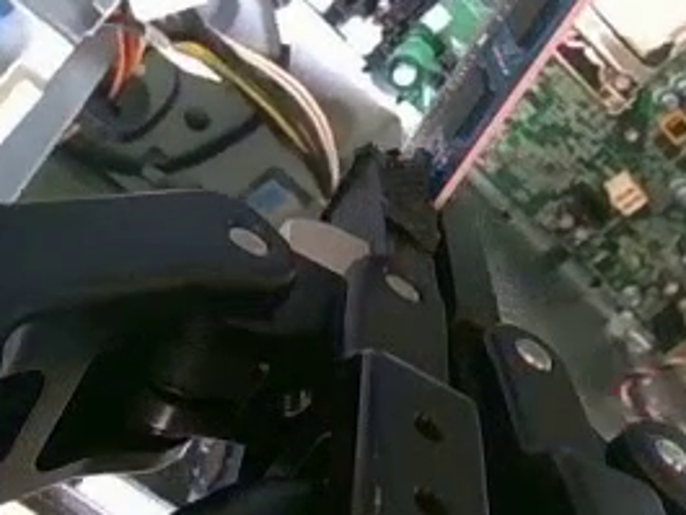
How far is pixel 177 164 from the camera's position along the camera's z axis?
40.0 cm

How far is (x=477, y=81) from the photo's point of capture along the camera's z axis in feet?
0.518

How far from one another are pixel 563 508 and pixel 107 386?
4.7cm

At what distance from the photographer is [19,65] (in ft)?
0.725

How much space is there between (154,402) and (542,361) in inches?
1.82

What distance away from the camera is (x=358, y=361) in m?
0.095

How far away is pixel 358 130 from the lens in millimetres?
392

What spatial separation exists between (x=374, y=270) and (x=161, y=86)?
0.282 meters

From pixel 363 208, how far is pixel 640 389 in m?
0.252

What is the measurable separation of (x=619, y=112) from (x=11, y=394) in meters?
0.317

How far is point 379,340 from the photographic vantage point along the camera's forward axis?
0.107m

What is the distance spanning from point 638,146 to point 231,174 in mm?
156

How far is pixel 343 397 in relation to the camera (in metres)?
0.093

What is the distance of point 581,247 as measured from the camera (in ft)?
1.314

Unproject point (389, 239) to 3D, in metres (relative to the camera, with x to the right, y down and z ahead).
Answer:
(0.006, -0.002, 0.134)

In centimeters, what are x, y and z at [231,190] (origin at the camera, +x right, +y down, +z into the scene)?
(-4.4, -2.6, 40.7)

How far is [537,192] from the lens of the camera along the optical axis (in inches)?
15.41

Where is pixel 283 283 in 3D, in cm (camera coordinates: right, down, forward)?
(-0.6, 0.3, 10.9)
